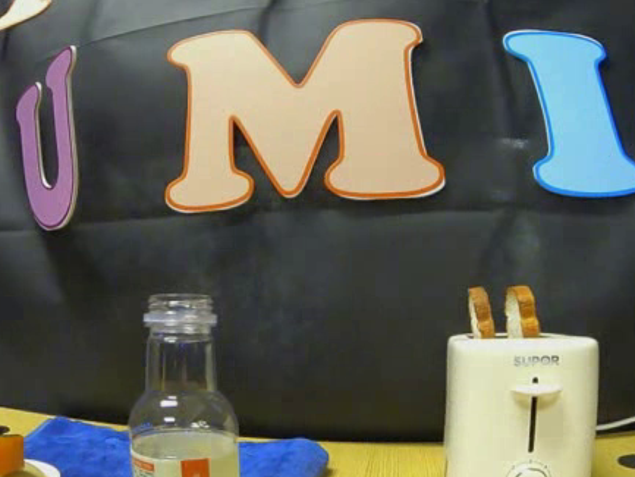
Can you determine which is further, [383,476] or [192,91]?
[192,91]

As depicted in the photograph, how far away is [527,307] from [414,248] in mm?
204

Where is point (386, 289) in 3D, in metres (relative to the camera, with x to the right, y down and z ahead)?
(0.093, 0.077, 0.617)

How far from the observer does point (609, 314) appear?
1.770ft

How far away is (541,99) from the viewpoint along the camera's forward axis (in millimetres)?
608

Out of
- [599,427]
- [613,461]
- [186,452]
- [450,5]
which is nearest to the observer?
[186,452]

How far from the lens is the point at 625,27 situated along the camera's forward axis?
60.2 cm

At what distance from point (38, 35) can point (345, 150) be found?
78.7cm

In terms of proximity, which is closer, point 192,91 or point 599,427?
point 599,427

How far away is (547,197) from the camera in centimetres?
58.5

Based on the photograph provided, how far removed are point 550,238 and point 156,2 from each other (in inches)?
32.89

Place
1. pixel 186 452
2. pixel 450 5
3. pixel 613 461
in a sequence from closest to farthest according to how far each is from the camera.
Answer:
pixel 186 452, pixel 613 461, pixel 450 5

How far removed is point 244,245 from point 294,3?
48.3 centimetres

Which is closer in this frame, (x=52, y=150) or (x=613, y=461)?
(x=613, y=461)

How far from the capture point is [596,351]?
0.331 metres

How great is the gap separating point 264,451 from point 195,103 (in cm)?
58.4

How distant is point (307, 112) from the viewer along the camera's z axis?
2.184ft

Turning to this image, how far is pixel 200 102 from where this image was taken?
2.309 feet

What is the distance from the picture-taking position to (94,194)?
0.722 meters

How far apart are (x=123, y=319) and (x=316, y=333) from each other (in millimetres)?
310

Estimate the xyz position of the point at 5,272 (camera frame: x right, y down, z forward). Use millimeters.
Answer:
(-591, 45, 746)

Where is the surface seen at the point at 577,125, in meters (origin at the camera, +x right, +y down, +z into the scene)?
(0.370, -0.202, 0.589)

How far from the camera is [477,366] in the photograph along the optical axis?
36.1cm
